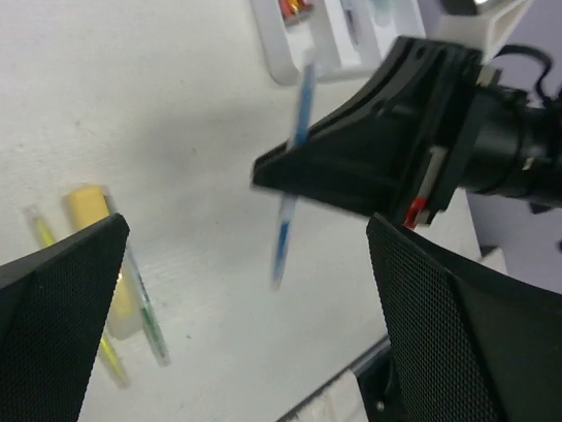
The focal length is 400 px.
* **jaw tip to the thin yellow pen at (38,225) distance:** 20.3 cm
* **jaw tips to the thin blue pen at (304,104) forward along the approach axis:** 10.4 cm
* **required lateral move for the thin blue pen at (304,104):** right
